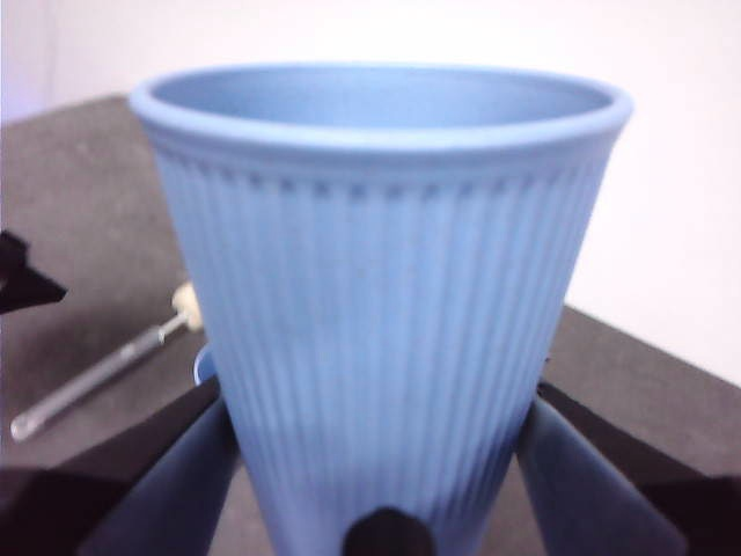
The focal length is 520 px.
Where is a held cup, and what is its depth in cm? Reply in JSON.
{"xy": [382, 289], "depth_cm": 6.5}
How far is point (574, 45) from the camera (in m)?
0.66
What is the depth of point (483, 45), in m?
0.71
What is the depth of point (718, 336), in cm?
78.0
